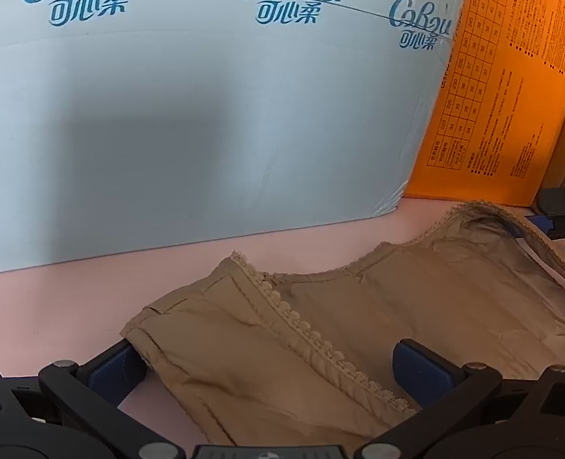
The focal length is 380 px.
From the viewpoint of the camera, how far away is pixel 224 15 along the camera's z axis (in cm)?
14.9

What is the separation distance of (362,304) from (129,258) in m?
0.125

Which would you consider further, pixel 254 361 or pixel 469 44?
pixel 469 44

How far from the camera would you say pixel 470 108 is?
0.287 metres

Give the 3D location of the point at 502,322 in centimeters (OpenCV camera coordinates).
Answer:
(13.1, 5.3, 19.4)

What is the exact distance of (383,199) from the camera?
27.2cm

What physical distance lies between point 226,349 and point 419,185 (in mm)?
246

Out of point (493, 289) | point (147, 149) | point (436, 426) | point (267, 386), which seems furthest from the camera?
point (493, 289)

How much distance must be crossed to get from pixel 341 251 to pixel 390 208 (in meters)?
0.072

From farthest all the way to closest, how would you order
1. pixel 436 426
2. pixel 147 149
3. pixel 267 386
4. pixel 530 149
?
pixel 530 149 > pixel 147 149 > pixel 267 386 > pixel 436 426

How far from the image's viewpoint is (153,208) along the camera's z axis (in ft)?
0.626

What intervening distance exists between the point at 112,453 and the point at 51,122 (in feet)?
0.462

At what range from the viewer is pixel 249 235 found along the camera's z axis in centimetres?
23.3

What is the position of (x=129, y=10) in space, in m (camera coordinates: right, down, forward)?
(-0.062, -0.091, 0.129)

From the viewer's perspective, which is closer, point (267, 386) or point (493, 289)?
point (267, 386)

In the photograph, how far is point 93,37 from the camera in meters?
0.128

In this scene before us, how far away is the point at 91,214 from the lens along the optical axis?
175 mm

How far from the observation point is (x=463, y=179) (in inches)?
12.89

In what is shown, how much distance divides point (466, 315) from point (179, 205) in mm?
169

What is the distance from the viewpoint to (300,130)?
204 mm

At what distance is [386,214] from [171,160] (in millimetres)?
173

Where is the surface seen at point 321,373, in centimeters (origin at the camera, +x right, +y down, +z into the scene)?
(1.5, 5.4, 13.7)

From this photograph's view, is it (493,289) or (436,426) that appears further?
(493,289)
